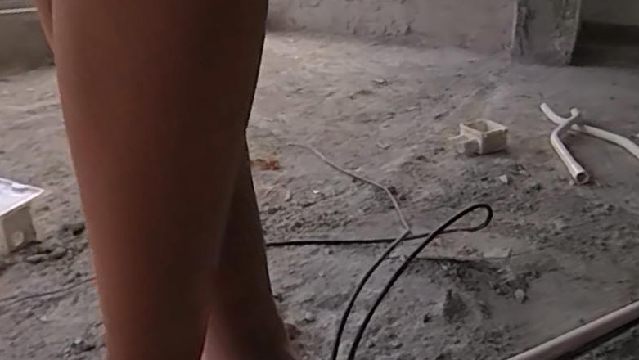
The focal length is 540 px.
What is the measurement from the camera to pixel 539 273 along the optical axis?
2.326 ft

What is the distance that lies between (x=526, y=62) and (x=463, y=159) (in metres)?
1.289

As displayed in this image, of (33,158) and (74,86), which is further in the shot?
(33,158)

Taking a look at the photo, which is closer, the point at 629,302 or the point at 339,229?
the point at 629,302

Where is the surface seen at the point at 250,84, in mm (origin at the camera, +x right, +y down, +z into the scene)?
(-30, -43, 243)

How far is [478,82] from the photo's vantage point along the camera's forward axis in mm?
1758

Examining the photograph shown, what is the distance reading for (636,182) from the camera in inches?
38.63

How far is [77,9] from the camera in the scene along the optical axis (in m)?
0.220

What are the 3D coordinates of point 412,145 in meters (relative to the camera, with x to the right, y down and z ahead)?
(0.213, -0.079, 1.209)

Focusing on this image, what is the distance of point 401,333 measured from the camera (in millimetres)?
611

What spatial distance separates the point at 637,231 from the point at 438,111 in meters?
0.813

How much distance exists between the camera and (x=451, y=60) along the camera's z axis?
2.429 meters

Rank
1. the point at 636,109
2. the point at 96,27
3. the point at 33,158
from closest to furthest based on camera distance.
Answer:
the point at 96,27 < the point at 33,158 < the point at 636,109

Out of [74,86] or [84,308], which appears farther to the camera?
[84,308]

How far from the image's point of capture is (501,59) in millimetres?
2343

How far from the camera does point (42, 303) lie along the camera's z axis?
71.5 centimetres

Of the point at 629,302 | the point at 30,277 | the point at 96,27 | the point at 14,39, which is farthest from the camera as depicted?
the point at 14,39

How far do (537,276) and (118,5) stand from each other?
2.114 feet

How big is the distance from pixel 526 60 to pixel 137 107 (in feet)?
7.329

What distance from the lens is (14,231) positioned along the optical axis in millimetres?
833

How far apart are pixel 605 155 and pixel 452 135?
0.322 metres

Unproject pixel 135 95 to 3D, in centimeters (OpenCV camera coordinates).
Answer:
(-7.5, -3.5, 22.6)

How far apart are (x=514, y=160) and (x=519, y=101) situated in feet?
1.897
